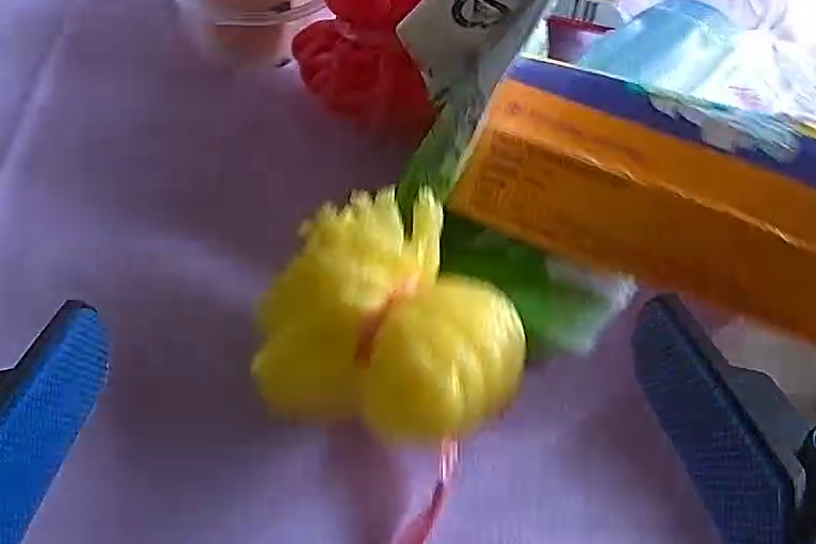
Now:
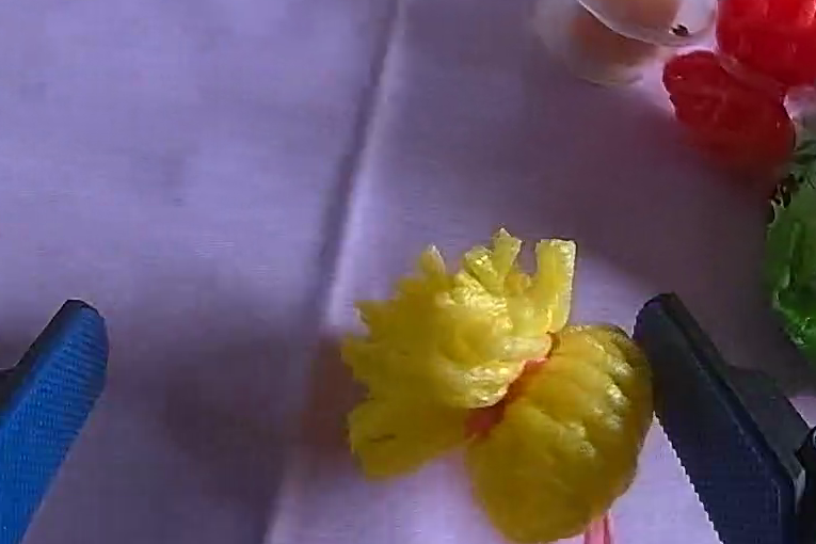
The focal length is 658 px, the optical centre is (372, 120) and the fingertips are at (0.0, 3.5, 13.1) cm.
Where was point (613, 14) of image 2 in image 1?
[228, 4]
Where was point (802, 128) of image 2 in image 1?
[430, 77]
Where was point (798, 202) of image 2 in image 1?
[423, 151]
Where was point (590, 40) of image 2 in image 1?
[221, 33]
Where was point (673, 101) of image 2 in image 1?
[302, 75]
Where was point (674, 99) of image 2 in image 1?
[302, 73]
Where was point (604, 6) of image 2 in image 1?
out of view
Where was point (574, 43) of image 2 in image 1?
[213, 39]
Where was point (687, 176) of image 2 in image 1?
[335, 145]
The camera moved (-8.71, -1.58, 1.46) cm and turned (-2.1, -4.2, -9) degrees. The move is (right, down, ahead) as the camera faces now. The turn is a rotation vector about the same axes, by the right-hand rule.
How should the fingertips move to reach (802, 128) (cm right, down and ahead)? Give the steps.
Match in image 1: (430, 77)
Lens distortion: too large to triangulate
Estimated depth: about 14.5 cm
Right of the camera: about 11.2 cm
Down from the camera: about 0.2 cm
From the fingertips = (right, down, depth) - fingertips = (11.2, 0.2, 14.5) - (0.0, 3.5, 13.1) = (11.2, -3.3, 1.4) cm
Between the fingers? no
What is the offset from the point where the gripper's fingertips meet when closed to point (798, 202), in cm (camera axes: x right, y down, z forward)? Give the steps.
Match in image 1: (423, 151)
Lens distortion: too large to triangulate
Estimated depth: about 14.1 cm
Right of the camera: about 10.9 cm
Down from the camera: about 2.1 cm
From the fingertips = (right, down, depth) - fingertips = (10.9, 2.1, 14.1) - (0.0, 3.5, 13.1) = (10.9, -1.4, 1.0) cm
Between the fingers? no
